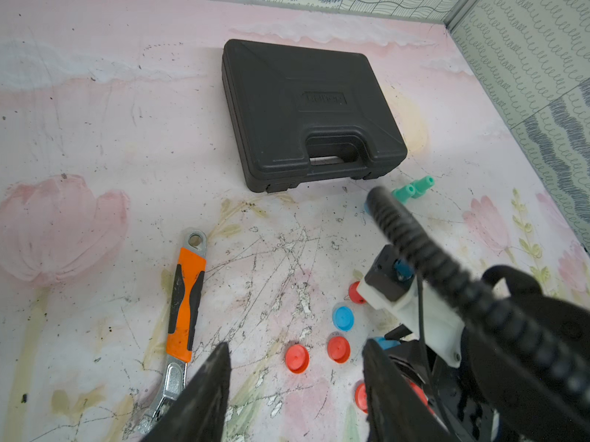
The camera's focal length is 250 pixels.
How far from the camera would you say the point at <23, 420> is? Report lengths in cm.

20.2 cm

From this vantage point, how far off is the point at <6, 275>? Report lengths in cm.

22.5 cm

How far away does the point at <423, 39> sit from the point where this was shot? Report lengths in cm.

60.9 cm

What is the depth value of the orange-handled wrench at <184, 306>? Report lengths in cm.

24.8 cm

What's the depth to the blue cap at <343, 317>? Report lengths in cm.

30.8 cm

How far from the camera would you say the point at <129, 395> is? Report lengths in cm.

22.6 cm

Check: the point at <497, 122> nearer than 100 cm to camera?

Yes

